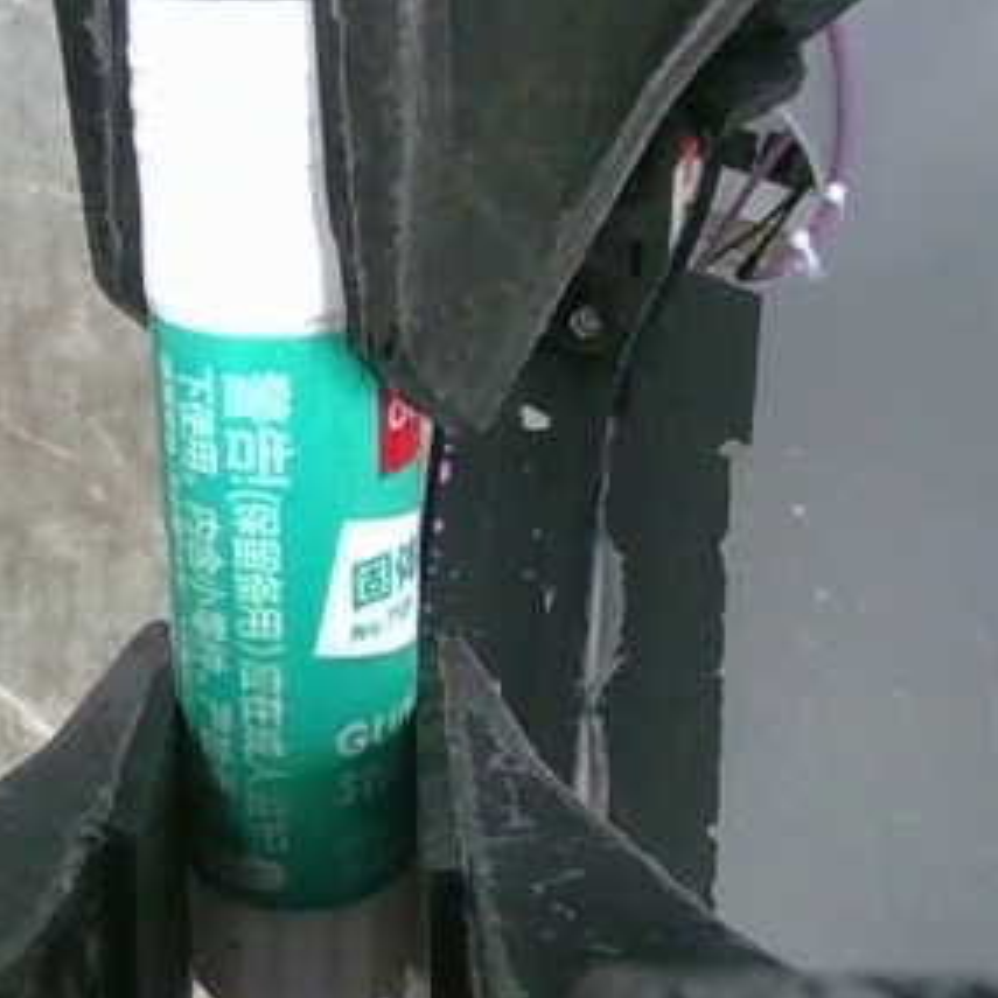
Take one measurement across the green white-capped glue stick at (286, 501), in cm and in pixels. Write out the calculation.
Actual span ≈ 1.9 cm
Endpoints: (165, 510), (423, 491)
Apparent span = √((423 - 165)² + (510 - 491)²) = 259 px
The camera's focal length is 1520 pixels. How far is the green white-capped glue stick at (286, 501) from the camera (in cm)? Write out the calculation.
Distance = focal length · actual span / apparent span = 1520 · 1.9 / 259 = 11.2 cm
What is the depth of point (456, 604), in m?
0.52
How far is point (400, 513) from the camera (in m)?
0.11
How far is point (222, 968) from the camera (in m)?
0.07
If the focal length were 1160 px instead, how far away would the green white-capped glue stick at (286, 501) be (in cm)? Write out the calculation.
Distance = focal length · actual span / apparent span = 1160 · 1.9 / 259 = 8.5 cm
